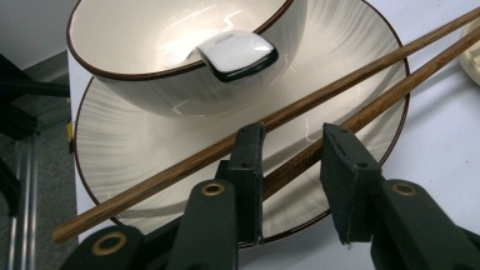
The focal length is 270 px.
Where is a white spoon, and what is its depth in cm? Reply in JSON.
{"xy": [234, 53], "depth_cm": 7.3}
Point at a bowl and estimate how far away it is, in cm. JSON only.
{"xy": [119, 19], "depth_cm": 14.9}
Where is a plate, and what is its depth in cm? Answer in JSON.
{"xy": [350, 50], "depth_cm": 16.6}
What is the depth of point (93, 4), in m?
0.14
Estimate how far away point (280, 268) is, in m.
0.12
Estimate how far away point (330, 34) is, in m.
0.18
